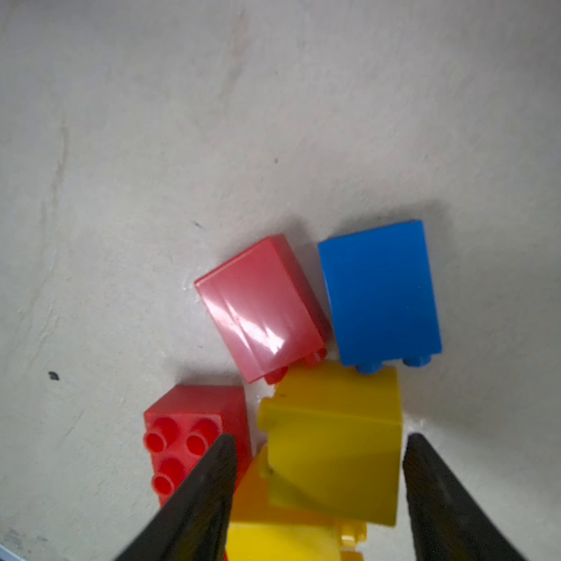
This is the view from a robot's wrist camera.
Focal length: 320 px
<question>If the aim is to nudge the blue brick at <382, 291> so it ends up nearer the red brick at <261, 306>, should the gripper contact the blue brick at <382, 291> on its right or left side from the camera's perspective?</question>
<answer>right</answer>
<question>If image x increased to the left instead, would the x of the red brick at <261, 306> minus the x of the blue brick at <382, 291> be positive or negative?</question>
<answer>positive</answer>
